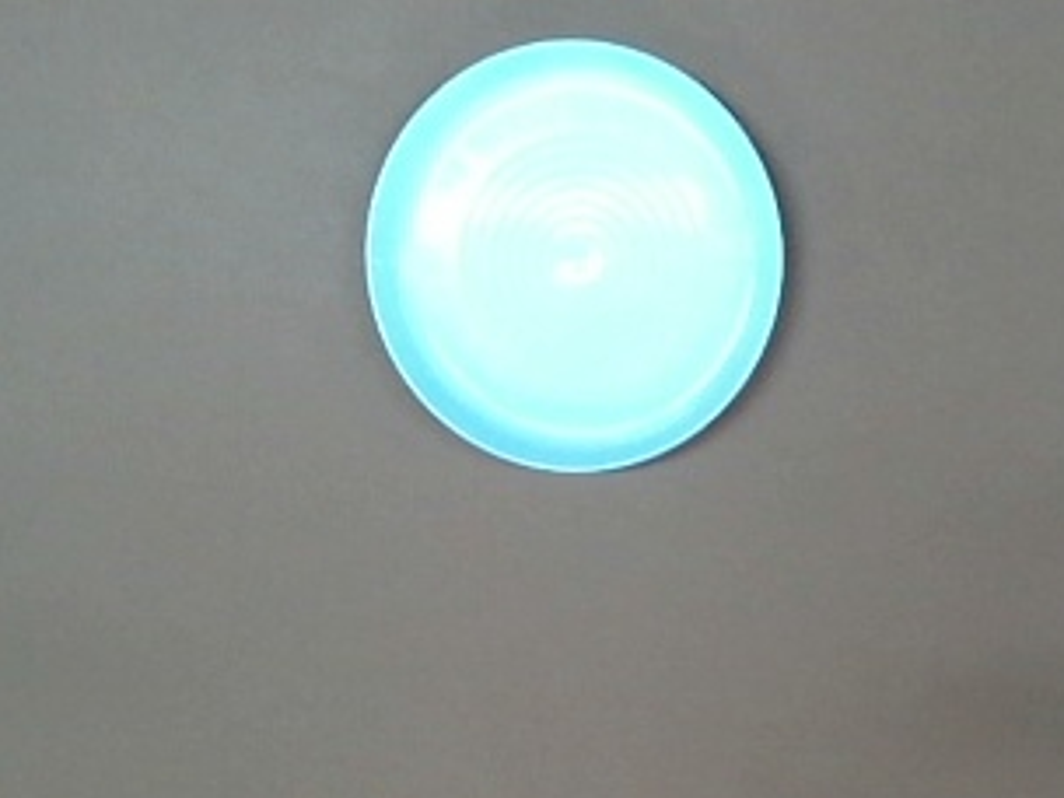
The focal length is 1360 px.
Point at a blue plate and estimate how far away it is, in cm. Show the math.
Pixel: (575, 225)
Edges: (575, 43), (575, 470)
Apparent size = 470 - 43 = 427 px
Actual size ≈ 18.4 cm
Depth = focal length * actual size / apparent size = 1360 * 18.4 / 427 = 58.6 cm
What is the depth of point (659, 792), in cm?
65.5
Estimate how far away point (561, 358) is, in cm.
61.3
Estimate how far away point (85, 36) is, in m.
0.608
